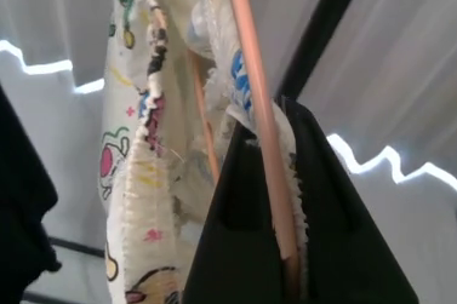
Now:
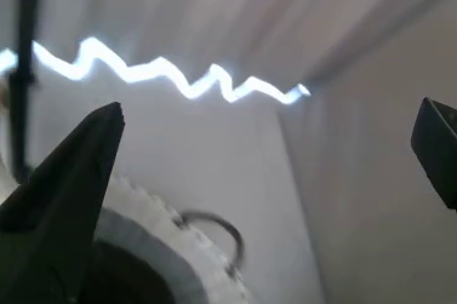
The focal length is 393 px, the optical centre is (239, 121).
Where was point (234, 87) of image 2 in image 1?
[407, 171]
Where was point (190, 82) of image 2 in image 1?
[362, 162]
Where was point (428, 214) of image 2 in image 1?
out of view
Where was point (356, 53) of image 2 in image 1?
out of view
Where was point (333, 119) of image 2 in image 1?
out of view
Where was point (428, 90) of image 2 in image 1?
out of view
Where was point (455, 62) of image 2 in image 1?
out of view
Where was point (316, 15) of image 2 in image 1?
out of view
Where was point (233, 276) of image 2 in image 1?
out of view
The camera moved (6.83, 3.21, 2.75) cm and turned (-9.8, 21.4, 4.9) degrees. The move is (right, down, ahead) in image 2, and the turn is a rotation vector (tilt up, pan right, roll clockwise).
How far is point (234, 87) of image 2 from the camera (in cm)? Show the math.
Same point in image 1: (407, 171)
Lens distortion: small
Corrected for the turn = (407, 171) rotated by (9.8, -21.4, -4.9) degrees = (251, 94)
Parallax in x = 251 - 234 = 17 px
Pixels from centre = 251 - 239 = 12 px
Depth = (focal length · move right - pixels from centre · move ahead) / parallax = (393 · 6.83 - 12 · 2.75) / 17 = (2684.19 - 33) / 17 = 2651.19 / 17 = 156.0 cm
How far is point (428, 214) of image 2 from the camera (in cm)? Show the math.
Same point in image 1: out of view, so can't triangulate
Depth by eye ≈ 102.3 cm
